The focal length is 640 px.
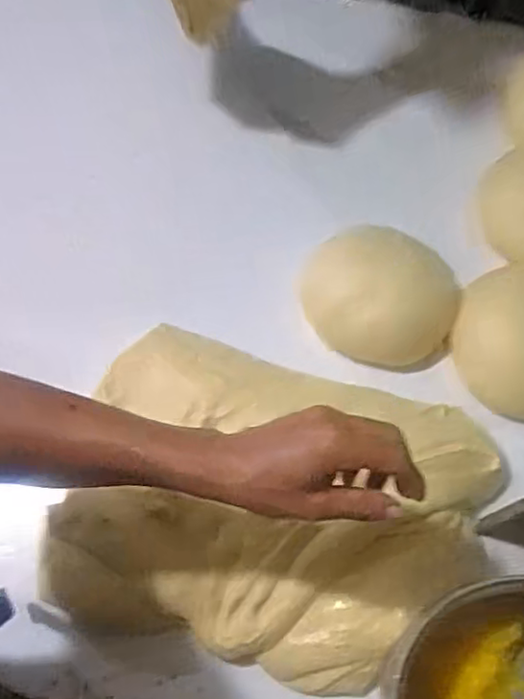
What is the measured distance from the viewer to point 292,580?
60.3 centimetres

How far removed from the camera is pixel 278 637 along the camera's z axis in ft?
1.969

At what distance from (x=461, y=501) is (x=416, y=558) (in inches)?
3.09

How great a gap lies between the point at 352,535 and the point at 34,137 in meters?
0.848

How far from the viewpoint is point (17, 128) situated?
108.5 cm

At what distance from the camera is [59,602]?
63.5cm

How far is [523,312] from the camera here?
2.403 feet

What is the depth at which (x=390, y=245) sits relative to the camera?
75.6 centimetres

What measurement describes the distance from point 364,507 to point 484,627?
308mm

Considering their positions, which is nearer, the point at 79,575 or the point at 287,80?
the point at 79,575

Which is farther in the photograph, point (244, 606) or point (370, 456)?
point (244, 606)

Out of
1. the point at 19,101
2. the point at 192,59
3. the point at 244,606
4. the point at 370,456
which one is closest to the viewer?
the point at 370,456

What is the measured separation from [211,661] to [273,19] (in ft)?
3.094

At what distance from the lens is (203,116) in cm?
95.0

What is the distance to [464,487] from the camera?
659 mm

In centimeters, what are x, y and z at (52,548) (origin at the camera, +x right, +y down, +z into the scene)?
(-21.8, 20.8, 63.1)

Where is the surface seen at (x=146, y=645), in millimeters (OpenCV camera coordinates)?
(-121, 313, 633)

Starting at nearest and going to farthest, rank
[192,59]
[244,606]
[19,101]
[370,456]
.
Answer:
[370,456] → [244,606] → [192,59] → [19,101]

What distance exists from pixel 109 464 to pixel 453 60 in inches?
31.00

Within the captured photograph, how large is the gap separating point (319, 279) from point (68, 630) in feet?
1.617

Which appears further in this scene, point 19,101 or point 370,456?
point 19,101

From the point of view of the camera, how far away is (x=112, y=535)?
2.016 feet

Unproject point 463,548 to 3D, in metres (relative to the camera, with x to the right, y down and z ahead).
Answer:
(0.199, 0.201, 0.637)
